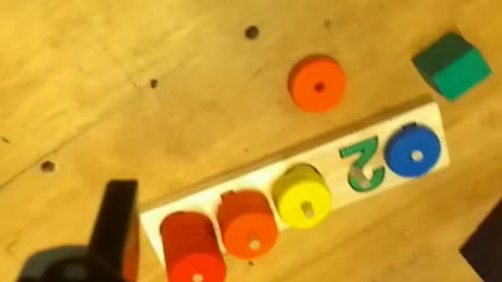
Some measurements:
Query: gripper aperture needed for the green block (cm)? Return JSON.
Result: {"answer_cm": 3.7}
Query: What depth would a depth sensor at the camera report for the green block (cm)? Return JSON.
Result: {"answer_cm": 42.4}
